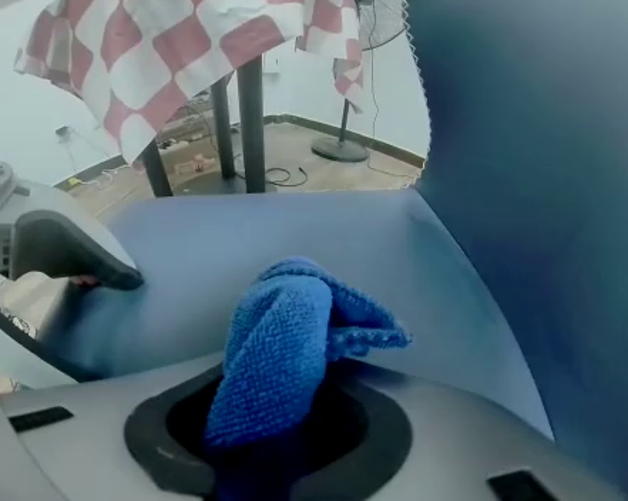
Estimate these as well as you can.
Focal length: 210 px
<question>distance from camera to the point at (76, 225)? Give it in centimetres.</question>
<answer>About 8.7 cm.</answer>
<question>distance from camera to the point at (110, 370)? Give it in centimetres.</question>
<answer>About 8.7 cm.</answer>
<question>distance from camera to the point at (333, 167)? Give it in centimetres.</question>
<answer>About 129.4 cm.</answer>
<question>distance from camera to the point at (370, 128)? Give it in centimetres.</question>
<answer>About 150.1 cm.</answer>
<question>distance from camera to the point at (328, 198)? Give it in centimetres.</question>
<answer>About 23.3 cm.</answer>
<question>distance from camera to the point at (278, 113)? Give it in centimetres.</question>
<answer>About 178.9 cm.</answer>
